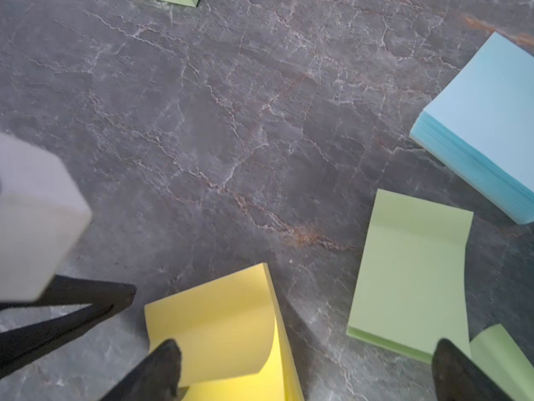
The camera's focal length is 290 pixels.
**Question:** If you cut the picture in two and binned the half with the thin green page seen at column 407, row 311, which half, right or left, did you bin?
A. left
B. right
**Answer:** B

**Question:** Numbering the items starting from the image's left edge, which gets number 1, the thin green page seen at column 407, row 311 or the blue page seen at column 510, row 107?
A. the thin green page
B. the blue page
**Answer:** A

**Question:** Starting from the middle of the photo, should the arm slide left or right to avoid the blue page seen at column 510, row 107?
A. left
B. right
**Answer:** A

